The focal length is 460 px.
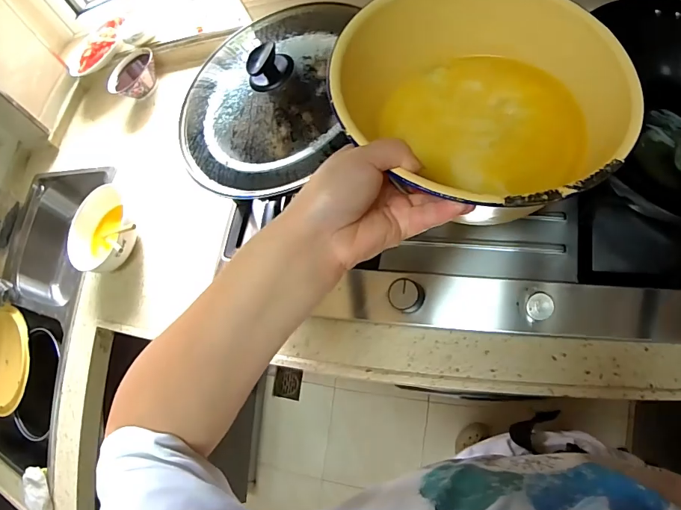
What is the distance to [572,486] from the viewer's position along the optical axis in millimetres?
270

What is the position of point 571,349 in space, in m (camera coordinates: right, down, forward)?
(0.273, 0.115, 0.493)

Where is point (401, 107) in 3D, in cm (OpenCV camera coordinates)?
(5.5, -14.5, 43.4)

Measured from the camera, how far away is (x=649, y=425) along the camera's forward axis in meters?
0.92

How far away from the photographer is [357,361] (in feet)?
1.88

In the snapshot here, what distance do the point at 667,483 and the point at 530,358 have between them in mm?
270

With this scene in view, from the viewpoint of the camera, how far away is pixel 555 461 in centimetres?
32.5

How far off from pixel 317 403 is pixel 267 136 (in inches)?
43.18

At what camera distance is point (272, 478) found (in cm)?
140.9

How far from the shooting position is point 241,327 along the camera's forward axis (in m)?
0.28

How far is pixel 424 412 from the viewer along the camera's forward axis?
1307 millimetres

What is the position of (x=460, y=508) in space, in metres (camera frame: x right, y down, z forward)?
(0.068, 0.161, 0.252)

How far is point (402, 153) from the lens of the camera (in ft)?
0.96

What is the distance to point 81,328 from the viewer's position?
773mm
